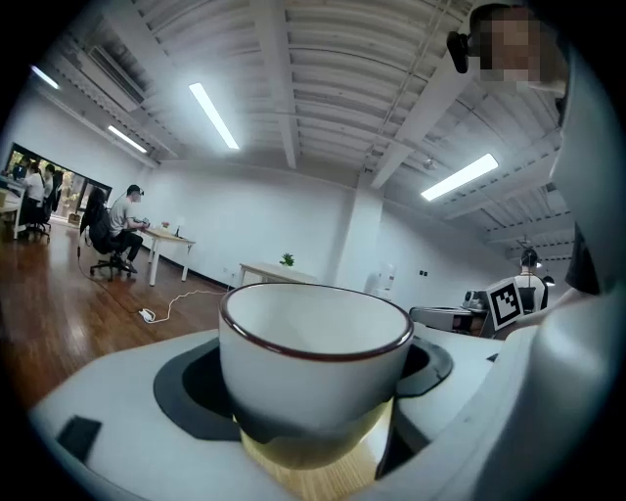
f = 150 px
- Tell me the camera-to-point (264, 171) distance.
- Roughly 2.67 m.
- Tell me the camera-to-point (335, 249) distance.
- Roughly 2.64 m.
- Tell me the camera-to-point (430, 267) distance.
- Roughly 2.64 m.
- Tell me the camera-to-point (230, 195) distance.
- Roughly 2.63 m.
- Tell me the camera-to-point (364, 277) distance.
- Roughly 2.44 m.
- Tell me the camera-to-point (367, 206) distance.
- Roughly 2.47 m.
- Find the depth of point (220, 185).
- Roughly 2.64 m.
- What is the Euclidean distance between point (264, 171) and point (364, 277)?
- Roughly 2.74 m.
